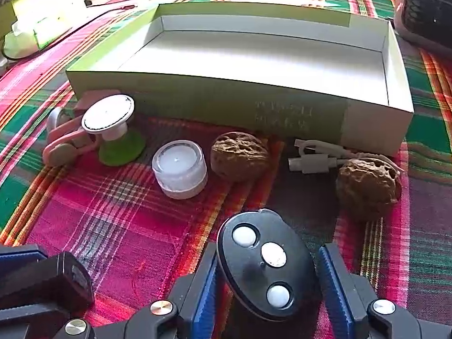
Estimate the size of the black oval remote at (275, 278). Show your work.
Actual size ≈ 4.5 cm
Edges: (237, 214), (296, 314)
Size in pixels = √((296 - 237)² + (314 - 214)²) = 116 px
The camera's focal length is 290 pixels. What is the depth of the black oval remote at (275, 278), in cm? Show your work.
Depth = focal length × actual size / size in pixels = 290 × 4.5 / 116 = 11.2 cm
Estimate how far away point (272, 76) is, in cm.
22.0
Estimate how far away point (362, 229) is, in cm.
13.8
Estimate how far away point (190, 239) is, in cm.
13.4
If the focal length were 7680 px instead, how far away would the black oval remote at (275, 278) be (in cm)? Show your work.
Depth = focal length × actual size / size in pixels = 7680 × 4.5 / 116 = 297.9 cm
